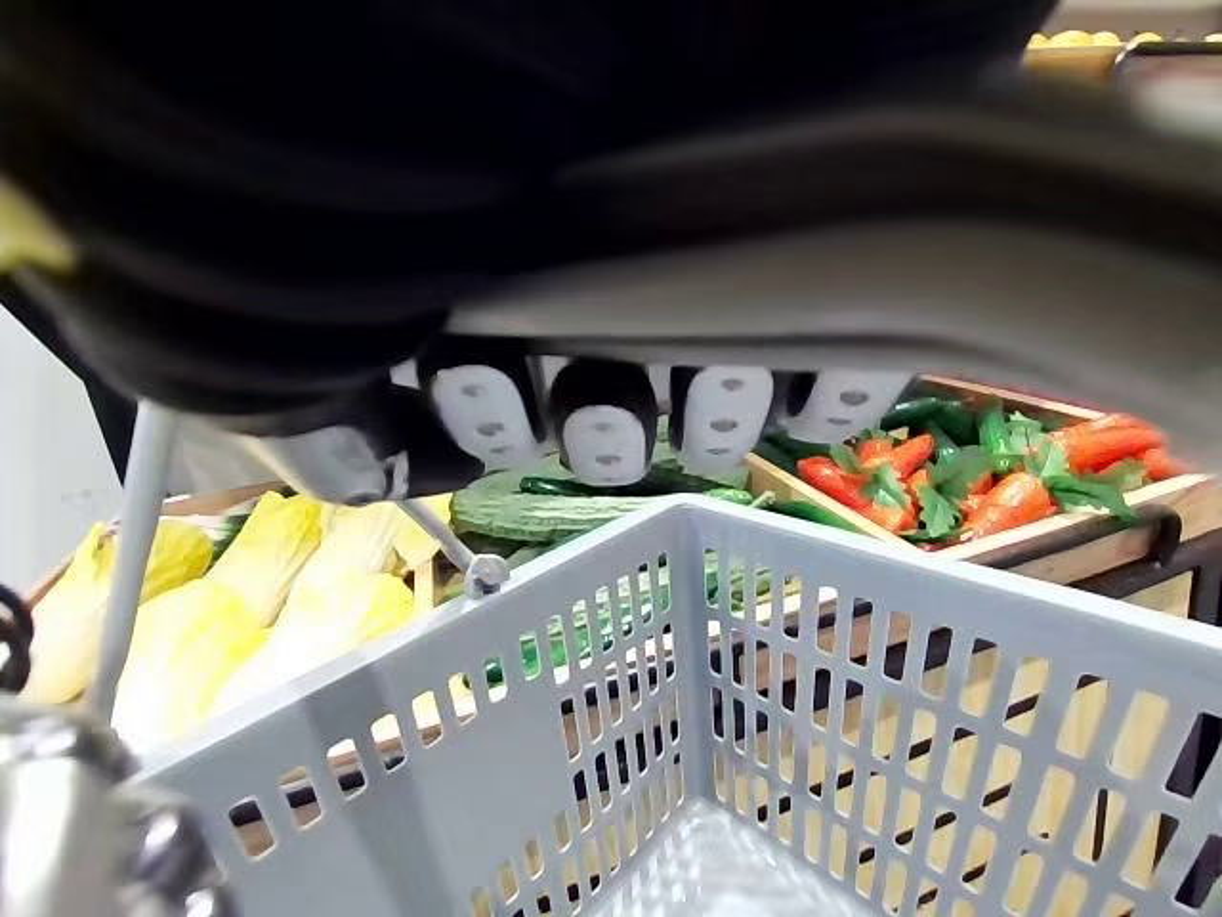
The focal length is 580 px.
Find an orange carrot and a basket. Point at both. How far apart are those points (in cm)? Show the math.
Orange carrot: pixel (1020, 501), depth: about 57.5 cm
Basket: pixel (655, 772), depth: about 30.8 cm
Difference across the image: about 41.4 cm
Depth difference = 57.5 - 30.8 = 26.7 cm
Distance = sqrt(difference across the image^2 + depth difference^2) = sqrt(41.4^2 + 26.7^2) = 49.3 cm
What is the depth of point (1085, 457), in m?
0.62
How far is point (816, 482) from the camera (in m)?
0.63
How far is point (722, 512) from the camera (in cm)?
29.2
